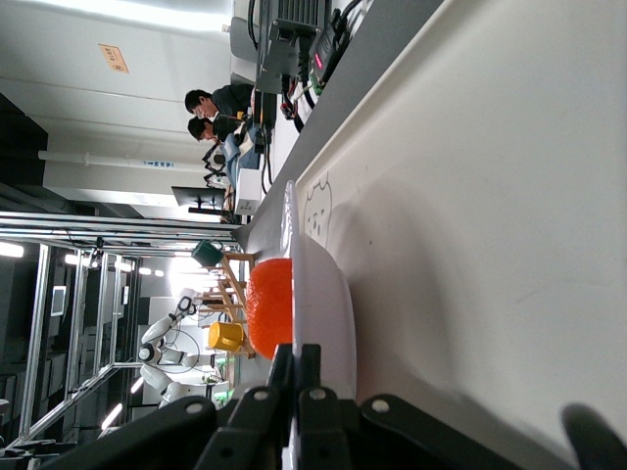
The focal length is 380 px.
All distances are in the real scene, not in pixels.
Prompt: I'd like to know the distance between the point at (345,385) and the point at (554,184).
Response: approx. 3.7 inches

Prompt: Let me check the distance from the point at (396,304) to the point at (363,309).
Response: approx. 1.7 inches

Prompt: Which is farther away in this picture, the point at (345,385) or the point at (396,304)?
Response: the point at (396,304)

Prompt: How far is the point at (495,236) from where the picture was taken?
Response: approx. 4.9 inches

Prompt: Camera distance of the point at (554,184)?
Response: approx. 4.1 inches

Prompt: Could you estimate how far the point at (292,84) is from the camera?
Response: approx. 21.0 inches

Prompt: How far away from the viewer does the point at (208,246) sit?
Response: approx. 43.1 inches

